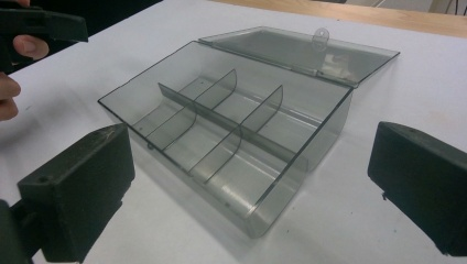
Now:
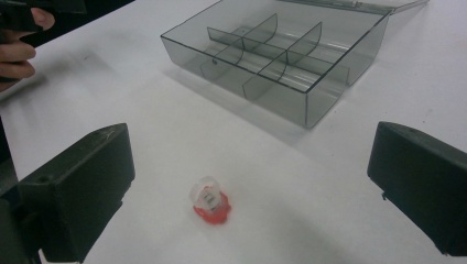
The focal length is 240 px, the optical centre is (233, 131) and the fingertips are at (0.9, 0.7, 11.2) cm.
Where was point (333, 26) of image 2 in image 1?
[294, 90]
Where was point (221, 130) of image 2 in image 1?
[160, 228]
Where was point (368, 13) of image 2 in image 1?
[331, 83]
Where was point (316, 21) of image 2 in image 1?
[277, 83]
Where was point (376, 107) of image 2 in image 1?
[340, 203]
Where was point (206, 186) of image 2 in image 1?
out of view
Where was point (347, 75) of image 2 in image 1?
[307, 165]
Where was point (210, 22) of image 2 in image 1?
[162, 77]
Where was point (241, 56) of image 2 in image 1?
[195, 119]
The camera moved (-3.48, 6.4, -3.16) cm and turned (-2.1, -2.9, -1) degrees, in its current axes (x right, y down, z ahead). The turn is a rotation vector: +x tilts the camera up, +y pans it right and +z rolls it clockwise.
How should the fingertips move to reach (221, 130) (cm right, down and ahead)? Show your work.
Match in image 1: (160, 228)
Lens distortion: small
With the camera's turn undone = (160, 228) rotated by (2.1, 2.9, 1) degrees = (172, 216)
Disparity in y = 216 − 130 = 86 px
Pixels from centre = 216 − 131 = 85 px
Depth = (focal length × move down − pixels from centre × move ahead) ÷ disparity = (240 × 6.4 − 85 × (-3.16)) ÷ 86 = (1536 − (-268.6)) ÷ 86 = 1804.6 ÷ 86 = 21.0 cm
Right of the camera = (x − centre x) × depth ÷ focal length = (221 − 233) × 21.0 ÷ 240 = -1.1 cm
Down from the camera = (y − centre y) × depth ÷ focal length = (130 − 131) × 21.0 ÷ 240 = -0.1 cm
Offset = (right, down, depth) − fingertips = (-1.1, -0.1, 21.0) − (0.9, 0.7, 11.2) = (-2.0, -0.8, 9.8) cm
Between the fingers? no
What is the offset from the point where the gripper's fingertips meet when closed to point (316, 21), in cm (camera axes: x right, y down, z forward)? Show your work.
Match in image 1: (277, 83)
Lens distortion: small
With the camera's turn undone = (277, 83) rotated by (2.1, 2.9, 1) degrees = (291, 74)
Disparity in y = 74 − 21 = 53 px
Pixels from centre = 74 − 131 = -57 px
Depth = (focal length × move down − pixels from centre × move ahead) ÷ disparity = (240 × 6.4 − (-57) × (-3.16)) ÷ 53 = (1536 − 180.12) ÷ 53 = 1355.88 ÷ 53 = 25.6 cm
Right of the camera ≈ 9.0 cm
Down from the camera ≈ -11.9 cm
Offset = (right, down, depth) − fingertips = (9.0, -11.9, 25.6) − (0.9, 0.7, 11.2) = (8.1, -12.6, 14.4) cm
Between the fingers? no
